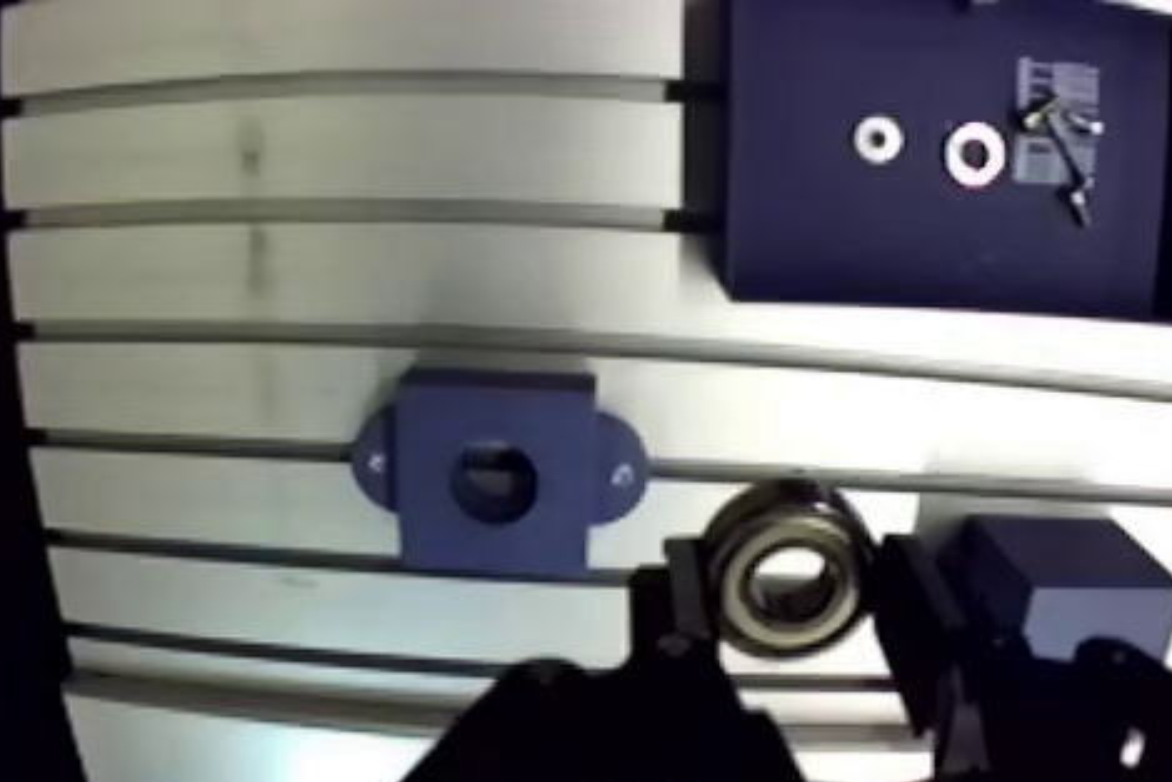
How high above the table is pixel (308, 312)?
0.0 centimetres
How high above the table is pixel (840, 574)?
20.7 centimetres
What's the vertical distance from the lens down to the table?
36.2 centimetres
